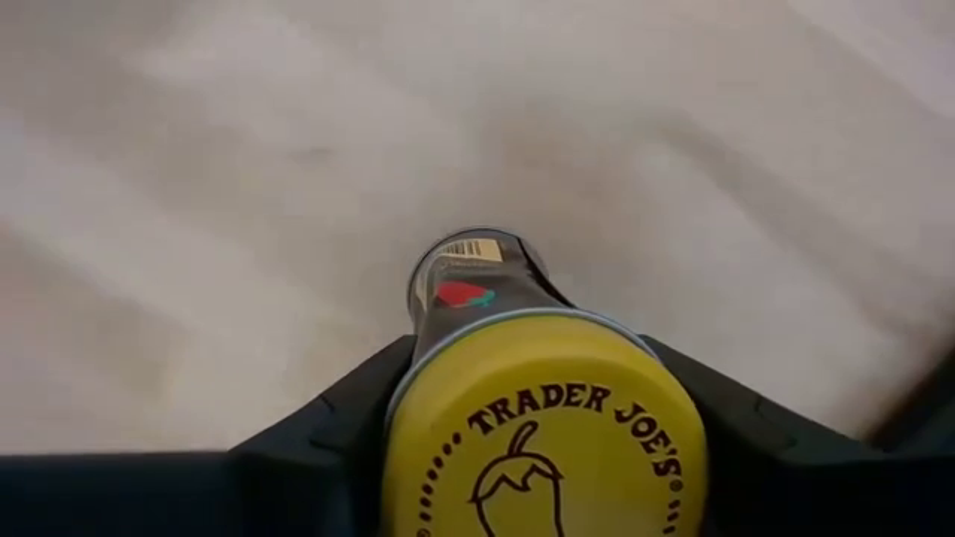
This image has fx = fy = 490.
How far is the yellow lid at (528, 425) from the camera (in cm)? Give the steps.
Actual size ~ 4.5 cm
Edges: (391, 425), (702, 425)
Apparent size = 702 - 391 = 311 px
Distance = focal length * actual size / apparent size = 490 * 4.5 / 311 = 7.1 cm
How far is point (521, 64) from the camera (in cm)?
18.0
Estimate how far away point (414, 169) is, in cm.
19.3
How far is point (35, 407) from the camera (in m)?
0.237
